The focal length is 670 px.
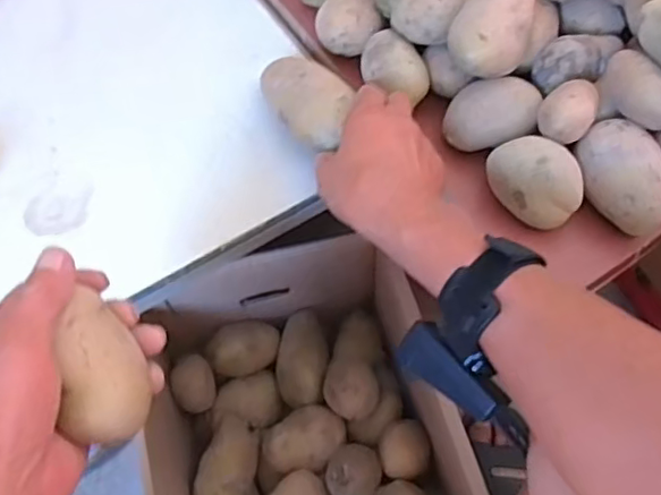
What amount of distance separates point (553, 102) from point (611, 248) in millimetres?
122

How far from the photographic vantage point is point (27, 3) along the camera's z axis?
670 millimetres

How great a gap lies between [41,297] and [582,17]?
18.78 inches

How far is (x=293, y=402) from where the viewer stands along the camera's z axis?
767mm

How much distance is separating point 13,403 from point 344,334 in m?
0.513

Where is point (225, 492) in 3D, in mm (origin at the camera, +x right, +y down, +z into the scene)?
(-102, 245, 706)

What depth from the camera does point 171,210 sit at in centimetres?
55.6

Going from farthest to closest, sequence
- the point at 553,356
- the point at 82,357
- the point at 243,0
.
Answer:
the point at 243,0
the point at 82,357
the point at 553,356

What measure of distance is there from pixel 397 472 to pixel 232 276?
0.268m

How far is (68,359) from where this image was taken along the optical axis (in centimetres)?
36.2

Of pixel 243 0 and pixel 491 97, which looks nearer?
pixel 491 97

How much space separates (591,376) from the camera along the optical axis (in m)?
0.308

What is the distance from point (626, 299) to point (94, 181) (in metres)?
0.651

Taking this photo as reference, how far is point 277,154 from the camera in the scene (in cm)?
56.7

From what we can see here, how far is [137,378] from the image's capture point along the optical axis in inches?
15.03

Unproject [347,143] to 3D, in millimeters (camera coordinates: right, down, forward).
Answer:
(13, -71, 451)

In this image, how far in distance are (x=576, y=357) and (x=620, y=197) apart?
0.681ft

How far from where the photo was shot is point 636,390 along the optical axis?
292mm

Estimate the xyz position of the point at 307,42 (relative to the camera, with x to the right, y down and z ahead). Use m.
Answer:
(-0.019, -0.192, 0.619)

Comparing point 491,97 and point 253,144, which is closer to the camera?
point 491,97

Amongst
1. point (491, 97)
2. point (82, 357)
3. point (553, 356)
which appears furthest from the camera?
point (491, 97)

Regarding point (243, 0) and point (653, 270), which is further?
point (653, 270)

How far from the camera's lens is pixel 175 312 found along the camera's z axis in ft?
2.379
